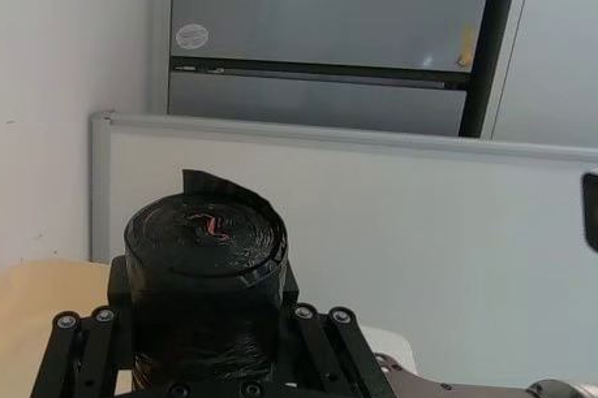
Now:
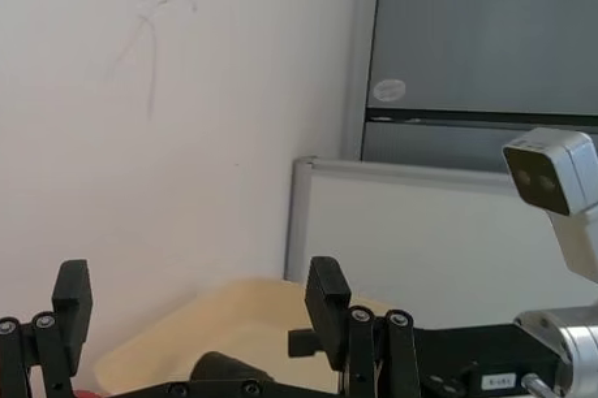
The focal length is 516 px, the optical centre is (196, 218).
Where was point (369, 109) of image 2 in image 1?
[172, 58]
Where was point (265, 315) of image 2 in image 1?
[63, 299]
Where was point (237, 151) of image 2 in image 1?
[11, 105]
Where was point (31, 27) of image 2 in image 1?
out of view
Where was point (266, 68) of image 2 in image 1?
[42, 1]
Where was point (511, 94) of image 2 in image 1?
[309, 44]
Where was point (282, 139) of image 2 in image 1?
[72, 91]
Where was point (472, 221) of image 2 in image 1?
[277, 176]
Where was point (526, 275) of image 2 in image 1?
[329, 227]
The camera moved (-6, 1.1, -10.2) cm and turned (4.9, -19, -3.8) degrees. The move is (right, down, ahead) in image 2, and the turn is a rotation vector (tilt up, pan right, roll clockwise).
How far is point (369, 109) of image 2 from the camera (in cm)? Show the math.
Match in image 1: (172, 58)
Lens distortion: small
Corrected for the turn = (172, 58) rotated by (-4.9, 19, 3.8) degrees = (355, 104)
Parallax in x = 355 - 369 = -14 px
Pixels from centre = 355 - 196 = 159 px
Depth = (focal length · move right - pixels from centre · move ahead) / parallax = (516 · (-6) - 159 · (-10.2)) / (-14) = (-3096 - (-1621.8)) / (-14) = -1474.2 / (-14) = 105.3 cm
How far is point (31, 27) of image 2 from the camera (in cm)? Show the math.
Match in image 1: out of view, so can't triangulate
Depth by eye ≈ 42.5 cm
